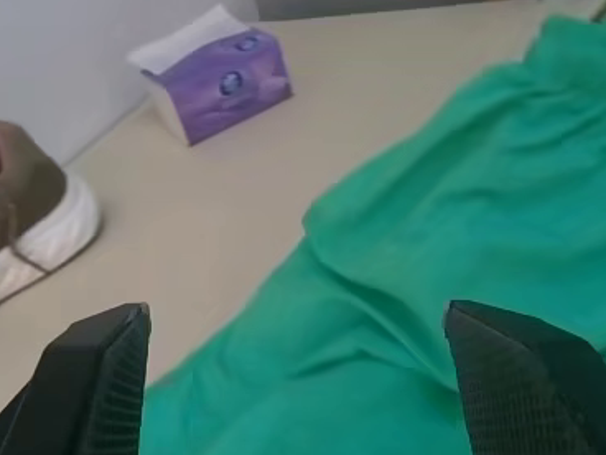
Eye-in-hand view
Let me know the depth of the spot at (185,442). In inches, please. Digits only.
12.3

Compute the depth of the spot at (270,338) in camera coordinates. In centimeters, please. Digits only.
33.1

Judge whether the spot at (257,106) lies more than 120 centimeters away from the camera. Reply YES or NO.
NO

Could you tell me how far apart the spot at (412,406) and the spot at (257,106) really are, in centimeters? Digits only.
41.4

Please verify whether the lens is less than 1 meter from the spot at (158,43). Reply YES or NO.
YES

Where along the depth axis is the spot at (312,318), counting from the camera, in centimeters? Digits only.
32.7

